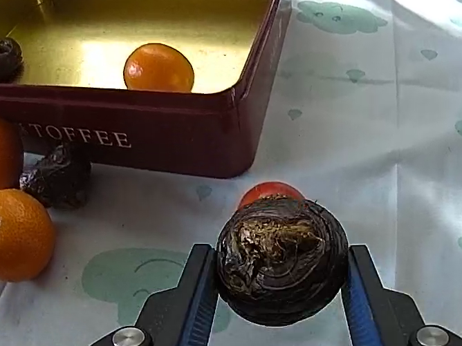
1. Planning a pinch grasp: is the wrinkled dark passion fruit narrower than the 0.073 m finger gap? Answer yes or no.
Yes
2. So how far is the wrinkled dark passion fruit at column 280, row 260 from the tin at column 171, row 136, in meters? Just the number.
0.099
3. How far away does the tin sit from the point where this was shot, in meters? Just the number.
0.185
